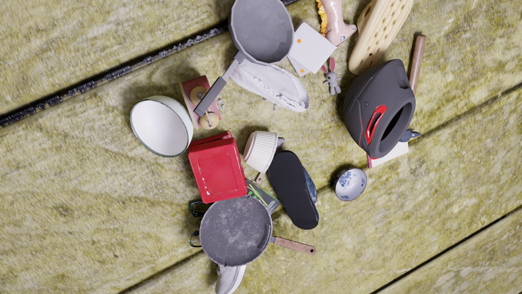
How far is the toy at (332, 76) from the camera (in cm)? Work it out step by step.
Edge pixels: (329, 60), (340, 92)
True span across the line of sight ≈ 9.3 cm
Span in pixels = √((340 - 329)² + (92 - 60)²) = 34 px
Focal length ≈ 370 px
Depth = focal length · true span / span in pixels = 370 · 9.3 / 34 = 101.2 cm
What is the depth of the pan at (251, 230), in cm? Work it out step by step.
Edge pixels: (213, 261), (312, 246)
True span across the line of sight ≈ 28.1 cm
Span in pixels = √((312 - 213)² + (261 - 246)²) = 100 px
Depth = focal length · true span / span in pixels = 370 · 28.1 / 100 = 104.0 cm
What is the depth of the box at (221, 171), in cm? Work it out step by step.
Edge pixels: (209, 136), (226, 199)
True span across the line of sight ≈ 16.9 cm
Span in pixels = √((226 - 209)² + (199 - 136)²) = 65 px
Depth = focal length · true span / span in pixels = 370 · 16.9 / 65 = 96.2 cm
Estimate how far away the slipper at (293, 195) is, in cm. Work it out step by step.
Edge pixels: (274, 154), (316, 226)
True span across the line of sight ≈ 24.4 cm
Span in pixels = √((316 - 274)² + (226 - 154)²) = 83 px
Depth = focal length · true span / span in pixels = 370 · 24.4 / 83 = 108.8 cm
